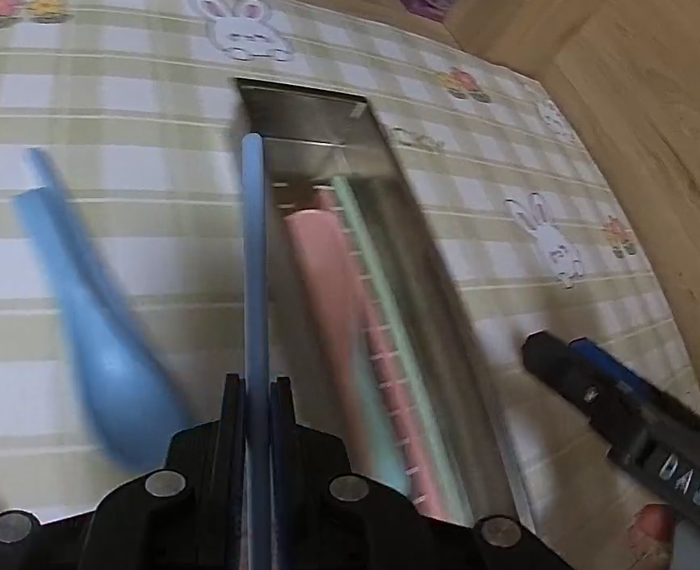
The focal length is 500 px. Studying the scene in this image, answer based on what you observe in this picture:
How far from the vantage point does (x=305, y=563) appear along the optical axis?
6.9 cm

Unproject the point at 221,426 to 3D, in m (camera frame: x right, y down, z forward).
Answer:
(-0.025, 0.029, 0.095)

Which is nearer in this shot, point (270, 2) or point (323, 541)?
point (323, 541)

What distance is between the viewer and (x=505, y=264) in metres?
0.369

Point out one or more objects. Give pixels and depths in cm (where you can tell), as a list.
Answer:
- blue spoon (111, 339): 18.3 cm
- thin blue chopstick (253, 242)
- steel tray (307, 103): 29.2 cm

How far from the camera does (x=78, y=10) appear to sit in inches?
11.18

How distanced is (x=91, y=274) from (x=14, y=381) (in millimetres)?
60

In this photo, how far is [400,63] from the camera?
457mm

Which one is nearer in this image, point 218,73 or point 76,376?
point 76,376

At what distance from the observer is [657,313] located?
49.7cm

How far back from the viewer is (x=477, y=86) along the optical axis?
20.58 inches

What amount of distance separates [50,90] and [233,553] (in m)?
0.282

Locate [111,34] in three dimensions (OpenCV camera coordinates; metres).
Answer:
(-0.161, -0.177, 0.287)

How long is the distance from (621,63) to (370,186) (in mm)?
490

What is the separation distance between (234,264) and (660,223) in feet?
1.792

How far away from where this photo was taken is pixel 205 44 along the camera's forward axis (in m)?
0.329

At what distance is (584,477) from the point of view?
30.9 cm

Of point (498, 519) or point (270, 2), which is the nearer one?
point (498, 519)
